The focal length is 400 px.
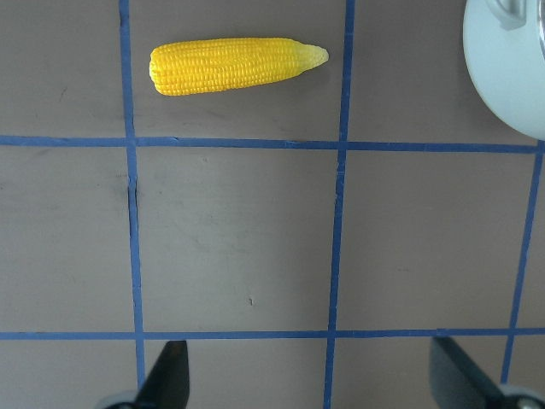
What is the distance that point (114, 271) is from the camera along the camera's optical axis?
18.59 inches

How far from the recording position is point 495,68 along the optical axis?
37.4 centimetres

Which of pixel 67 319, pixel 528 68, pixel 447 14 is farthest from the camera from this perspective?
pixel 67 319

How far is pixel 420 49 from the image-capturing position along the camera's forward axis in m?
0.437

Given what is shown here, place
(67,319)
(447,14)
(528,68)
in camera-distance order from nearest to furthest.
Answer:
(528,68)
(447,14)
(67,319)

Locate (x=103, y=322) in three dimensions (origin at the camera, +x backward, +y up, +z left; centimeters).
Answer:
(-48.5, -14.4, 20.6)

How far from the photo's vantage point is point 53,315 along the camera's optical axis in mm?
480

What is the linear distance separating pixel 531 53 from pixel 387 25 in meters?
0.156

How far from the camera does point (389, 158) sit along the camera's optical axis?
46.0cm

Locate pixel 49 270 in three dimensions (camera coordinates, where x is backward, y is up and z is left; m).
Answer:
(-0.468, -0.078, 0.263)

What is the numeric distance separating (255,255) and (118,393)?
0.253 meters

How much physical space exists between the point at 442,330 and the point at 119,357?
41.2cm

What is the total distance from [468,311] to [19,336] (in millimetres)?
562

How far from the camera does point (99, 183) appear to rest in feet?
1.477

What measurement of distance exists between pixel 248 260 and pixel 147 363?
186 millimetres

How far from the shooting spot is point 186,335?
49.3cm

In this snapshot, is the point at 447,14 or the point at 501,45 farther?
the point at 447,14

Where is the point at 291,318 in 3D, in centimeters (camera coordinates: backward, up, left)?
(-49.5, -14.3, -2.4)

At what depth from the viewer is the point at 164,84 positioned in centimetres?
39.4

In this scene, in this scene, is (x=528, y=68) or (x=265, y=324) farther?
(x=265, y=324)

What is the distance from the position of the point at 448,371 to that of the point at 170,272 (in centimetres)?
39.1

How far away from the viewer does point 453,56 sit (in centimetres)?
44.0
